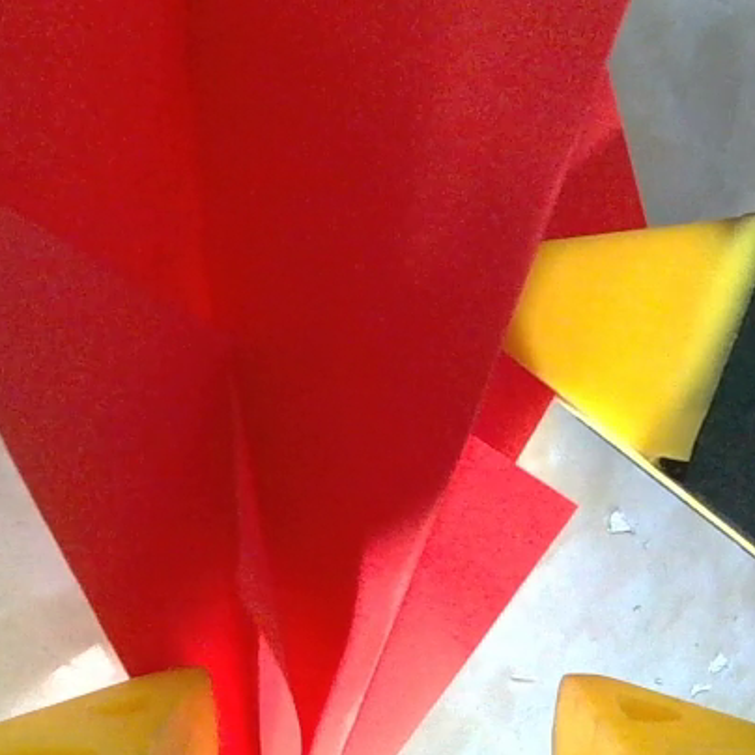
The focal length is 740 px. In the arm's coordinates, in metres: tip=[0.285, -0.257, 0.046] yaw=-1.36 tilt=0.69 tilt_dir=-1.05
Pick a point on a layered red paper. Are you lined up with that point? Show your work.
Layered red paper: pixel (219, 228)
Going straight down, the gripper lands at: (340, 673)
Offset right in the image ≈ -0.008 m
Offset up in the image ≈ 0.059 m
Image right, in the arm's axes = (cos(yaw), sin(yaw)) = (cos(-1.36), sin(-1.36)) = (0.209, -0.978)
Image up, in the arm's axes = (-sin(yaw), cos(yaw)) = (0.978, 0.209)
Move = offset right × image right + offset up × image up = -0.008 × (0.209, -0.978) + 0.059 × (0.978, 0.209) = (0.056, 0.020) m
Target = tip + move = (0.285, -0.257) + (0.056, 0.020) = (0.341, -0.237) m
Distance to move = √(0.056² + 0.020²) = 0.059 m
Lined up (within 0.02 m)? 0.059 ≥ 0.02, so no
